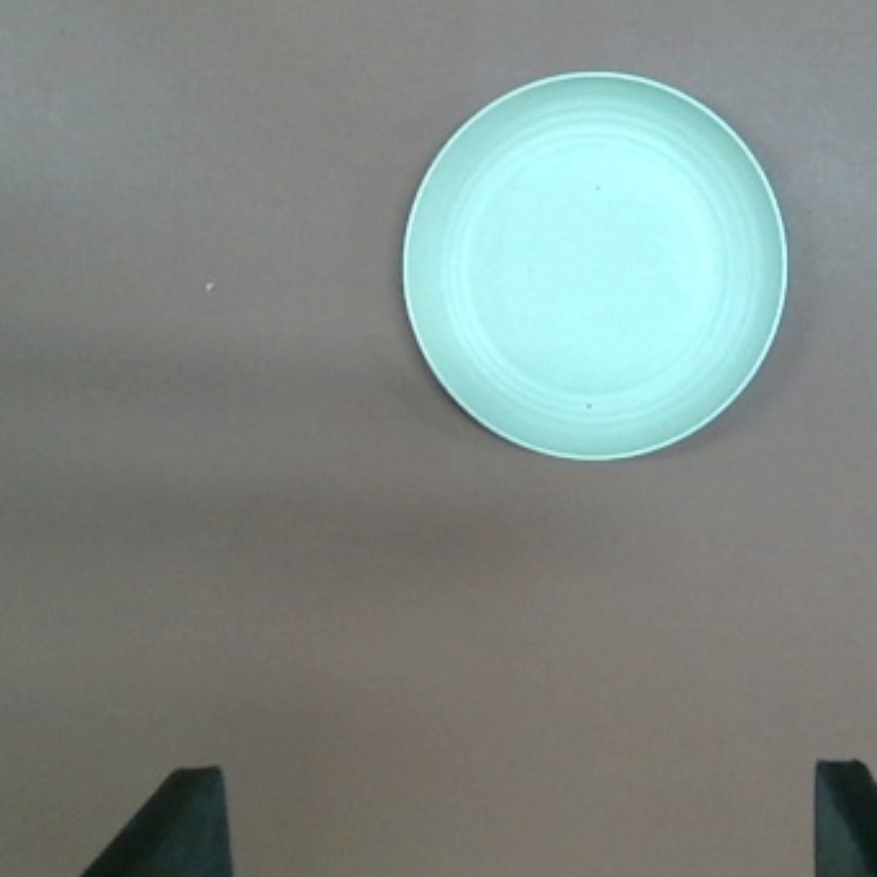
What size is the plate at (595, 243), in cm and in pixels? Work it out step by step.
True size ≈ 22.7 cm
Edge pixels: (595, 73), (595, 459)
Apparent size = 459 − 73 = 386 px
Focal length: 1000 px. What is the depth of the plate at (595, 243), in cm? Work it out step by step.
Distance = focal length × true size ÷ apparent size = 1000 × 22.7 ÷ 386 = 58.8 cm
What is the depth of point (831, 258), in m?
0.602
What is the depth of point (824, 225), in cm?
59.9
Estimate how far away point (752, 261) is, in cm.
59.2
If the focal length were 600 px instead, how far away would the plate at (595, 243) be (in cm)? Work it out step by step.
Distance = focal length × true size ÷ apparent size = 600 × 22.7 ÷ 386 = 35.3 cm
